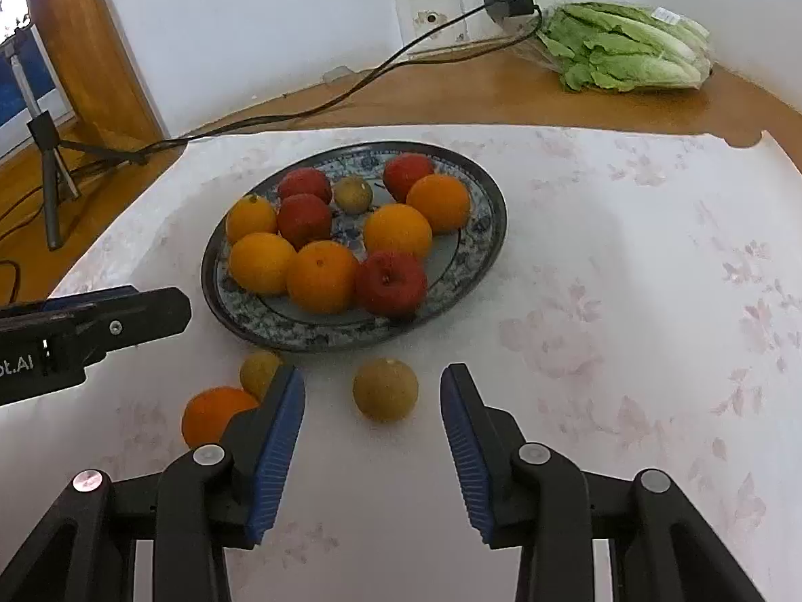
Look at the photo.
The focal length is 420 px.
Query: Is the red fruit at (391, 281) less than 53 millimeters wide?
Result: Yep.
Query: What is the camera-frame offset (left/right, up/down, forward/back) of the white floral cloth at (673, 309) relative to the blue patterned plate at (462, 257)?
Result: 100 millimeters right / 26 millimeters down / 46 millimeters back.
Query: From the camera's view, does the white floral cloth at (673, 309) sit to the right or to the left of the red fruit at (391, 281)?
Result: Right.
